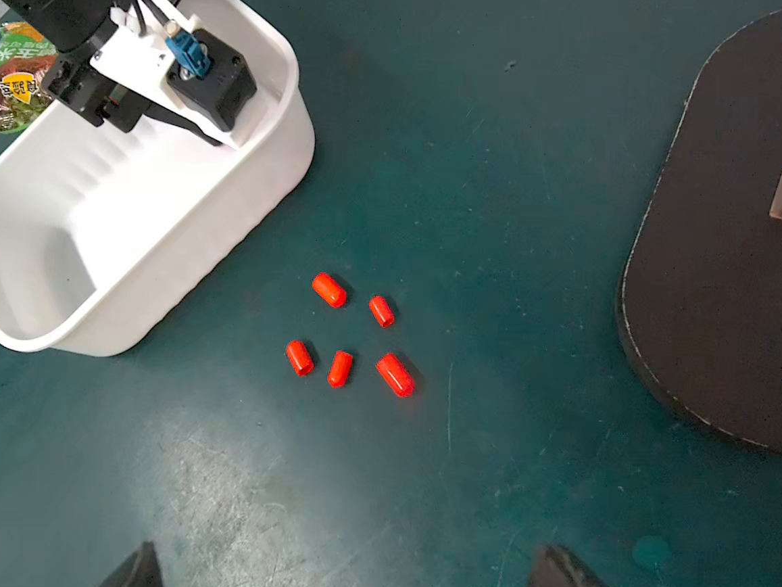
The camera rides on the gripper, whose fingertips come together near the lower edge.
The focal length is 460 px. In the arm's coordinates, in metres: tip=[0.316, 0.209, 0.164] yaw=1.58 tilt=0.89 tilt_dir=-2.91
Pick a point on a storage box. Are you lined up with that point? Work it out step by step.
Storage box: at (197, 253)
Spot straight below the gripper: (419, 547)
Gap right in the picture ≈ -0.134 m
Gap up in the picture ≈ 0.165 m
Picture right, in the arm's axes = (cos(yaw), sin(yaw)) = (cos(1.58), sin(1.58)) = (-0.009, 1.000)
Picture up, in the arm's axes = (-sin(yaw), cos(yaw)) = (-1.000, -0.009)
Move = gap right × picture right + gap up × picture up = -0.134 × (-0.009, 1.000) + 0.165 × (-1.000, -0.009) = (-0.164, -0.135) m
Goal = tip + move = (0.316, 0.209) + (-0.164, -0.135) = (0.152, 0.074) m
Distance to move = √((-0.164)² + (-0.135)²) = 0.212 m
Lined up (within 0.02 m)? 0.212 ≥ 0.02, so no
